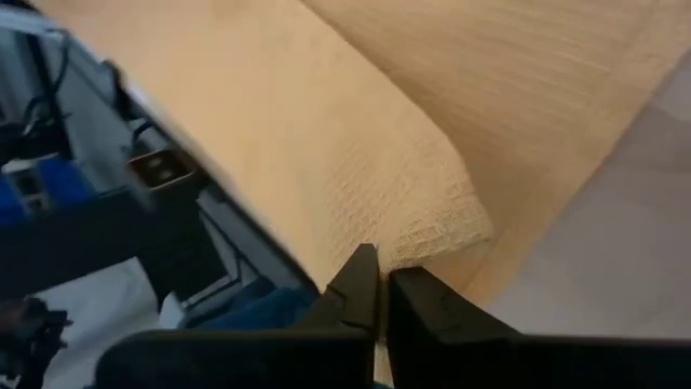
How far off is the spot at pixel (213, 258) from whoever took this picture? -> It's roughly 232.0 centimeters from the lens.
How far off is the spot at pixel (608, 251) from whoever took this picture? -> It's roughly 11.7 centimeters from the lens.
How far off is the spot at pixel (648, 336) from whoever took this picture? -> It's roughly 11.8 centimeters from the lens.
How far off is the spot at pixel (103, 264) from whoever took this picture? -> It's roughly 190.3 centimeters from the lens.
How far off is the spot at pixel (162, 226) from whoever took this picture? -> It's roughly 218.8 centimeters from the lens.
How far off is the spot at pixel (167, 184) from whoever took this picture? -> It's roughly 28.3 centimeters from the lens.
